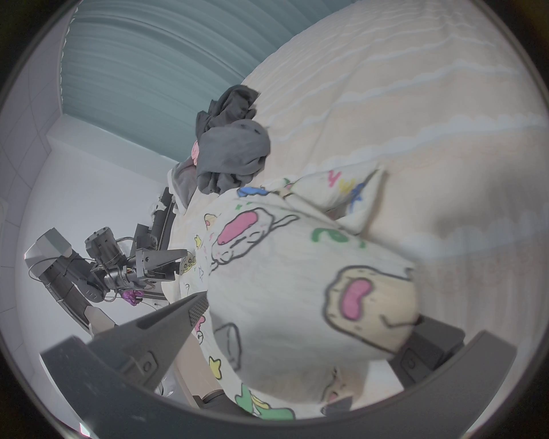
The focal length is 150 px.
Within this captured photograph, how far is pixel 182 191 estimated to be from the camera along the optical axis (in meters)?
0.531

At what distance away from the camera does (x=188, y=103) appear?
3.950 feet

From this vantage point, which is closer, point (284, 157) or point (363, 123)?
point (363, 123)

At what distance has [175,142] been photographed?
5.481 ft

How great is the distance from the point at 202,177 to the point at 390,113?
260mm

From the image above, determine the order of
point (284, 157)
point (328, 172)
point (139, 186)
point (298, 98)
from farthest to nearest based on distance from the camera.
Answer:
point (139, 186)
point (298, 98)
point (284, 157)
point (328, 172)

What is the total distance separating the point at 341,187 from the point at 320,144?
0.264ft

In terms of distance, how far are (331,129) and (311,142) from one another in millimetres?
26

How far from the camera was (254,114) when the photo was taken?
1.114ft

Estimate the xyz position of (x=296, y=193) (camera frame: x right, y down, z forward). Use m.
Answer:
(0.014, -0.017, 0.093)

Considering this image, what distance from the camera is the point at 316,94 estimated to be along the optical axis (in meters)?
0.174

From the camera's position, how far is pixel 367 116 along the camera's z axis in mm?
107

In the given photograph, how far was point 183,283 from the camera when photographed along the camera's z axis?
7.74 inches

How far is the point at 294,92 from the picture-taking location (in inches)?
8.79

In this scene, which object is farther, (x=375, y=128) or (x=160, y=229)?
(x=160, y=229)

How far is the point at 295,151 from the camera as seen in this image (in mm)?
165

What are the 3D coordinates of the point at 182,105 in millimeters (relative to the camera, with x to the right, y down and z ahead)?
(-1003, -1255, 1216)

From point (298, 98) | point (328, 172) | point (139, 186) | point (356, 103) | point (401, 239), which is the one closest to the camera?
point (401, 239)

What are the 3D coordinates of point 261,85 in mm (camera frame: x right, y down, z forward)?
(-47, -507, 437)

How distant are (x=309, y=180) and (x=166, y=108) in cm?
208.2

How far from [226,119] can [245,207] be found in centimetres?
35.2

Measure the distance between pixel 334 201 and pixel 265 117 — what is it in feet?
0.937

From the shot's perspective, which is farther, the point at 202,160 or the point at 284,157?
the point at 202,160
